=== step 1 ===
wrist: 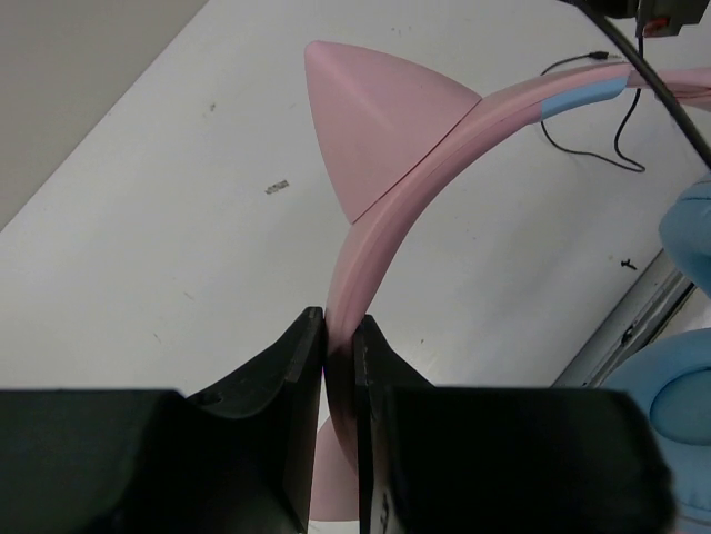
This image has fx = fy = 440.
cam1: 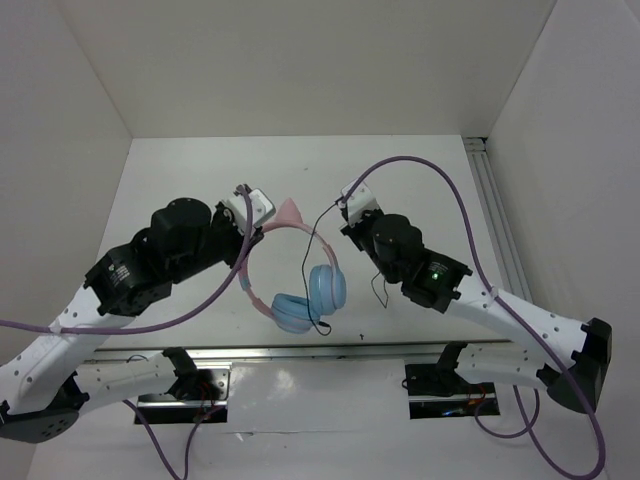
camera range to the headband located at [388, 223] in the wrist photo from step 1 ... 12.1 cm
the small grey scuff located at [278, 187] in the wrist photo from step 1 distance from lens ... 55.1 cm
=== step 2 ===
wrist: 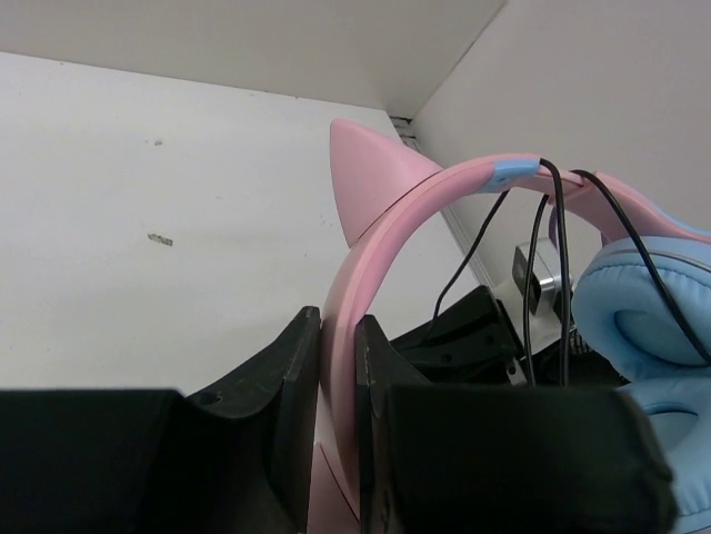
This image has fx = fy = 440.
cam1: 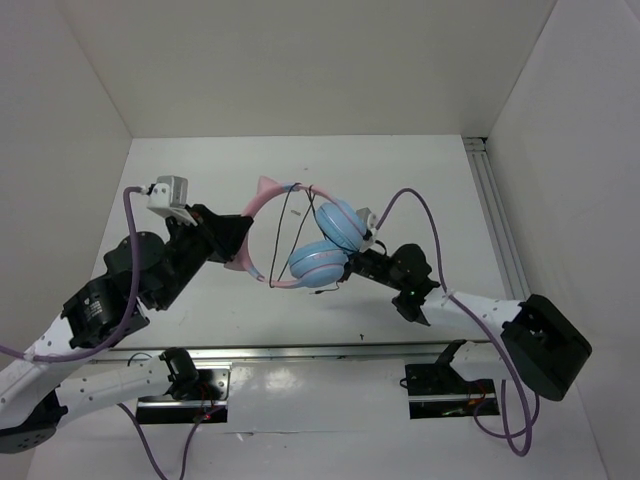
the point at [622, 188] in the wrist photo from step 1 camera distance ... 45.7 cm
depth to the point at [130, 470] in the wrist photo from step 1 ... 3.2 cm
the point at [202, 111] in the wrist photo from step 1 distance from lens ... 60.6 cm
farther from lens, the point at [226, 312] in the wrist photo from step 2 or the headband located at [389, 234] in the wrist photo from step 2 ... the point at [226, 312] in the wrist photo from step 2
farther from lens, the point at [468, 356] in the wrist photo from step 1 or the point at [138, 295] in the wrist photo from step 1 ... the point at [138, 295] in the wrist photo from step 1
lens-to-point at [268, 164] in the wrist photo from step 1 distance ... 56.3 cm
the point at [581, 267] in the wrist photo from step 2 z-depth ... 76.9 cm
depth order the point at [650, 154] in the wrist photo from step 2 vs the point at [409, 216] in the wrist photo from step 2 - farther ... the point at [650, 154] in the wrist photo from step 2
